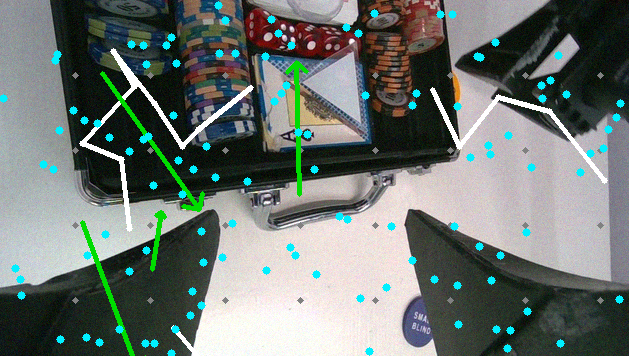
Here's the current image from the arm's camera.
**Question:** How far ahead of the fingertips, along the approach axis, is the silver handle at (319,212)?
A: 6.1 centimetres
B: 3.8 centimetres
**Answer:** A

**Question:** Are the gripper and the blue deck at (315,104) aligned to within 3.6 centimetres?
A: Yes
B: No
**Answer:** A

